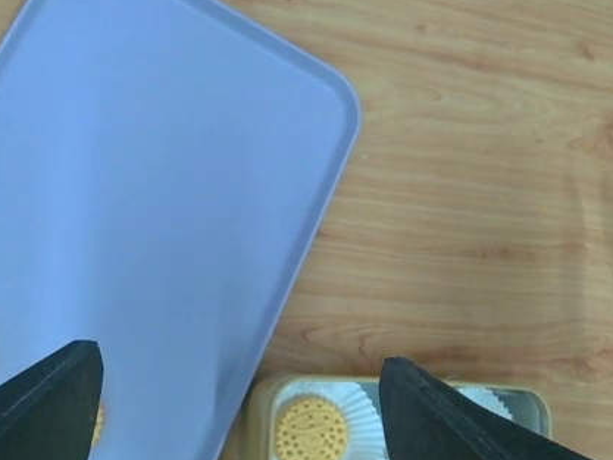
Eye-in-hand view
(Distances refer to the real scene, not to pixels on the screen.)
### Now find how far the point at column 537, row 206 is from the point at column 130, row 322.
0.313m

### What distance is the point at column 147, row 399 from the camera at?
0.361m

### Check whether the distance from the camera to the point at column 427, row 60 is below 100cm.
yes

